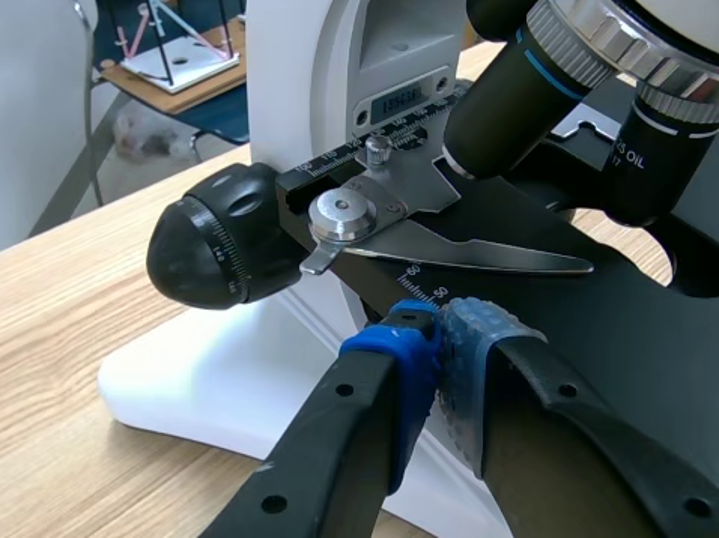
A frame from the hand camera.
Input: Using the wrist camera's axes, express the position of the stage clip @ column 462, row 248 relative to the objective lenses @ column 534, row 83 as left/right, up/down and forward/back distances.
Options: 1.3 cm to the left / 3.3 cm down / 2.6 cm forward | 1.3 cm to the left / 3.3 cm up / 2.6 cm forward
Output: 1.3 cm to the left / 3.3 cm down / 2.6 cm forward
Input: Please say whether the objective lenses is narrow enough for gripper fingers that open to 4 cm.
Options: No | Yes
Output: Yes
